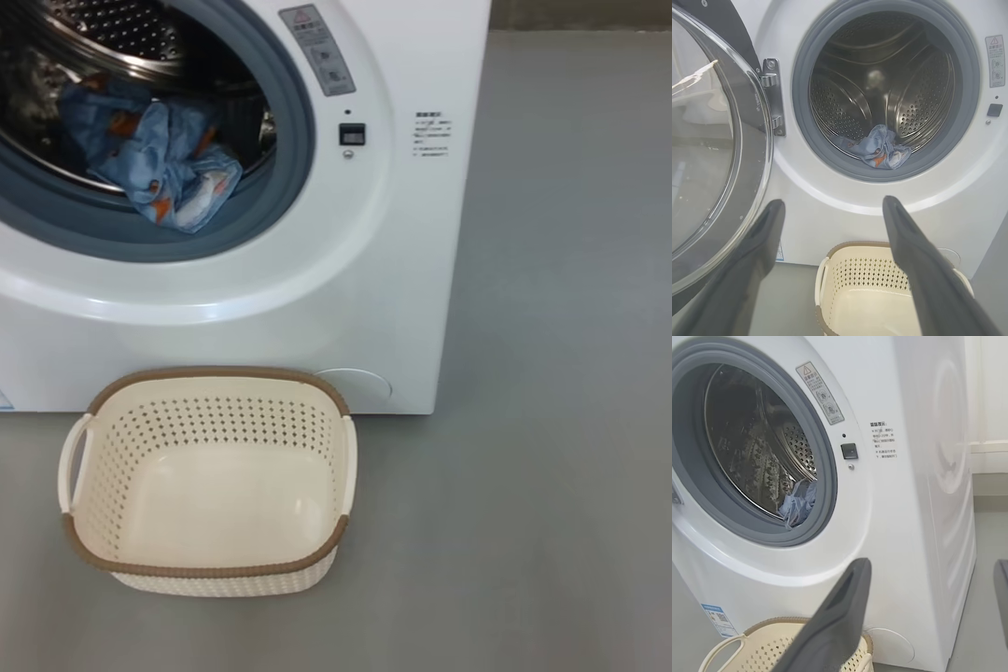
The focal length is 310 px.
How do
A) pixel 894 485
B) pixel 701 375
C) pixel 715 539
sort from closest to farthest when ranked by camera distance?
pixel 894 485
pixel 701 375
pixel 715 539

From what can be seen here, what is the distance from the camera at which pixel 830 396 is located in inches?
17.80

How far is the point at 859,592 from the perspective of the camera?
93 mm

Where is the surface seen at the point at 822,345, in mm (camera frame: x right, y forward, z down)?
(-17, 409, -187)

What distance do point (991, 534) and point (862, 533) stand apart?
0.730 m

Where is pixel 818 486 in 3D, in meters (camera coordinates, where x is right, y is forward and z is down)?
(-0.031, 0.520, -0.026)

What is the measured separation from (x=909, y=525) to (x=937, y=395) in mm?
222

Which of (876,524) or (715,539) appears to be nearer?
(876,524)

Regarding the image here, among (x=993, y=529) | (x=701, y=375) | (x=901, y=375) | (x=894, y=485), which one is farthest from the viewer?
(x=993, y=529)

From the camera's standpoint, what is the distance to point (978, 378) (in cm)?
117.3

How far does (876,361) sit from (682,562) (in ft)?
2.035

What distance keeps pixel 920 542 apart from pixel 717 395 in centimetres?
48.5

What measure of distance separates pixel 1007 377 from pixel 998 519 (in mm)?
540

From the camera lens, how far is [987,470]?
52.09 inches

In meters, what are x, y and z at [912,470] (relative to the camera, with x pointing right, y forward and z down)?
(0.095, 0.416, -0.046)

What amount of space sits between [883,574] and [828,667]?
45.4 centimetres

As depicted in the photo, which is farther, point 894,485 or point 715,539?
point 715,539

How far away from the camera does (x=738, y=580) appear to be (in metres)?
0.712

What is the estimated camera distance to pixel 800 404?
47.9cm

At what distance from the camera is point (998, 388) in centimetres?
115.1

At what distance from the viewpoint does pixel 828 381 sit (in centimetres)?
44.4

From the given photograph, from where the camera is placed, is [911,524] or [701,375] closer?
[911,524]

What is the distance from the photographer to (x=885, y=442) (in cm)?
41.7
